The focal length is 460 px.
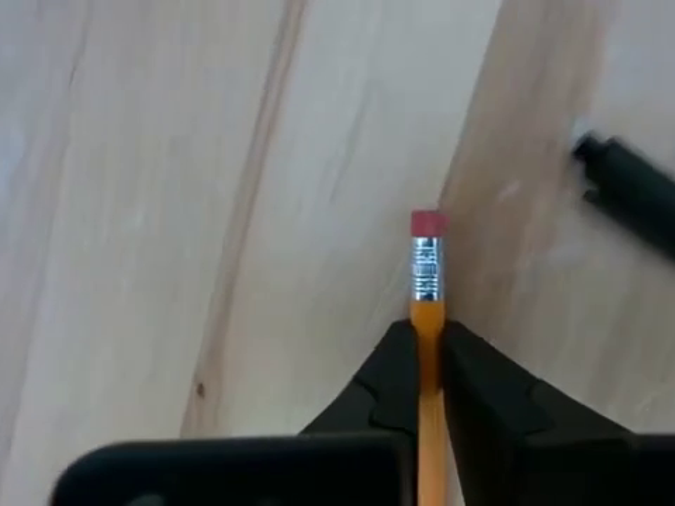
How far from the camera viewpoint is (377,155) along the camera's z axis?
9.9 centimetres

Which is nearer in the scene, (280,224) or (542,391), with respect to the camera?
(542,391)

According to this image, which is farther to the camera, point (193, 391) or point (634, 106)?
point (193, 391)

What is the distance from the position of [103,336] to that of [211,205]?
0.142ft

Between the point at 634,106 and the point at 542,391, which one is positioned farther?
the point at 634,106

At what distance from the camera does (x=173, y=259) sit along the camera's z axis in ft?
0.36

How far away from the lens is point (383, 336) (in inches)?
3.81

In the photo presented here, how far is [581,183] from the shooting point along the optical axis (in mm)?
90

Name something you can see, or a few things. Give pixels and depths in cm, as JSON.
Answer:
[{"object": "orange pencil", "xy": [426, 304], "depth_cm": 9.5}, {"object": "tabletop", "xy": [117, 211], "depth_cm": 11.3}]

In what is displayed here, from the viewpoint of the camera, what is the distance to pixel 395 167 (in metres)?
0.10

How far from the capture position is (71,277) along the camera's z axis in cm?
11.7

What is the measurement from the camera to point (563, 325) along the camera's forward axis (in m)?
0.09

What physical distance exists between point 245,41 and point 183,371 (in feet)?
0.26

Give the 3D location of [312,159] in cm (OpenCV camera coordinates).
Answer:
(-0.5, -2.1, 10.2)

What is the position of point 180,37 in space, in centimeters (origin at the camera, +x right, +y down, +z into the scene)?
(-3.4, -4.8, 10.5)

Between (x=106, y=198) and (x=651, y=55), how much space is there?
0.12 meters

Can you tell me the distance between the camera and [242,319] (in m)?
0.11

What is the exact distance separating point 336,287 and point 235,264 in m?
0.02
